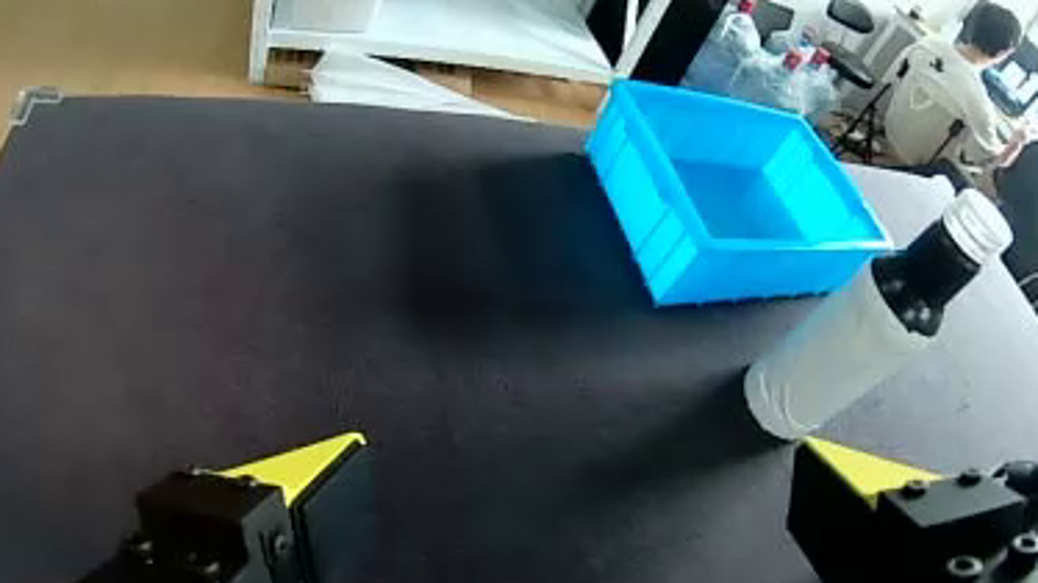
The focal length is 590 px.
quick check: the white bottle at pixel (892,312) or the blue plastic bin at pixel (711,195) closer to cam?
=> The white bottle.
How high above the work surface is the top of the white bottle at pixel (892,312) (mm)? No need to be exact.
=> Roughly 191 mm.
